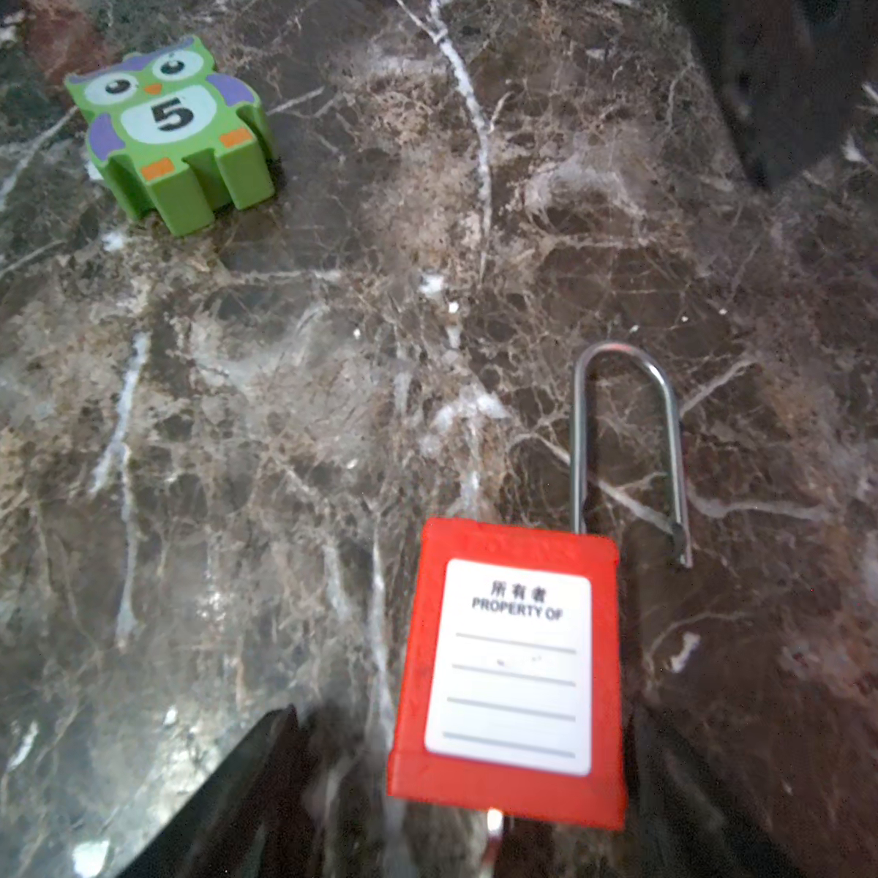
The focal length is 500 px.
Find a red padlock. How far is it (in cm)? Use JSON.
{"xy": [510, 668], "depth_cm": 9.0}
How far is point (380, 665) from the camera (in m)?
0.11
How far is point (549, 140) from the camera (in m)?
0.18
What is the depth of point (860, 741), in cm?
10.0
